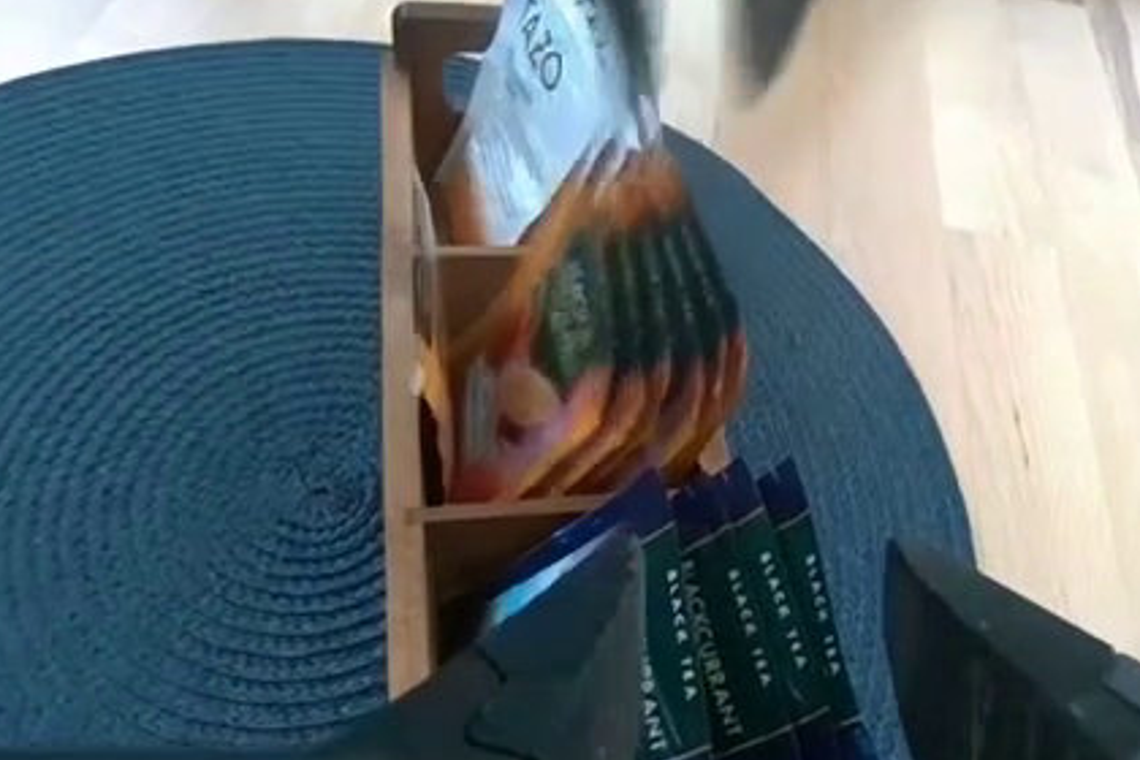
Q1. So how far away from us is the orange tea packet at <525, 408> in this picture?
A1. 203 mm

